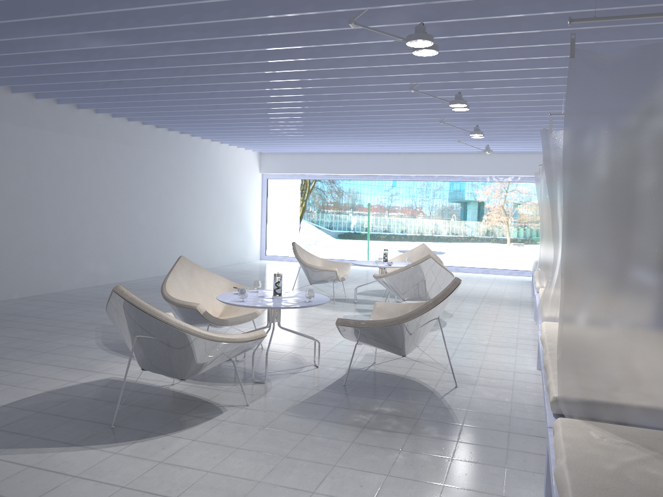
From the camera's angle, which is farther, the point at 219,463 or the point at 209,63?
the point at 209,63

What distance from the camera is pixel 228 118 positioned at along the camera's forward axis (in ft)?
27.0

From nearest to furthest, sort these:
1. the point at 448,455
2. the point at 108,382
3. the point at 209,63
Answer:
the point at 448,455
the point at 108,382
the point at 209,63

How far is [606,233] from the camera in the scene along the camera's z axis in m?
2.30

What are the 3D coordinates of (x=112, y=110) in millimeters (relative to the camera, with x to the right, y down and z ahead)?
(-3061, -1922, 8020)

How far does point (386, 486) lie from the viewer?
8.11ft

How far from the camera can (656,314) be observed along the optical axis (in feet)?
7.34

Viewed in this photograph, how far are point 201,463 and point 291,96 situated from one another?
196 inches

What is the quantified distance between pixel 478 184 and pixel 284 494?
11.8m

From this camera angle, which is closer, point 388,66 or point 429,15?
point 429,15

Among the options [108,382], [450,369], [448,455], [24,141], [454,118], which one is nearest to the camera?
[448,455]

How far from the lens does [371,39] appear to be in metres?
4.30

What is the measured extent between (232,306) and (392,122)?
14.1 feet

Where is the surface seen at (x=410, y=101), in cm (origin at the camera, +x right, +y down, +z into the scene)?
(91, -170, 667)

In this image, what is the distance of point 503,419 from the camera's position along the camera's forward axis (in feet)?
11.0

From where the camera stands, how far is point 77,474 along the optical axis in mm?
2499

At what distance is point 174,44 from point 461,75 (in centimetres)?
264

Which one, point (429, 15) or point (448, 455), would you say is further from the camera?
point (429, 15)

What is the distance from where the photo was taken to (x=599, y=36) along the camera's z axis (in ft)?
13.5

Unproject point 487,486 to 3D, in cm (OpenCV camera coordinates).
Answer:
(68, 104, 251)

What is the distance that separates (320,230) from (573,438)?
12.7 metres

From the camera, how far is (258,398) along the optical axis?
11.7 ft

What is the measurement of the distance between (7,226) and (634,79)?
6.83m
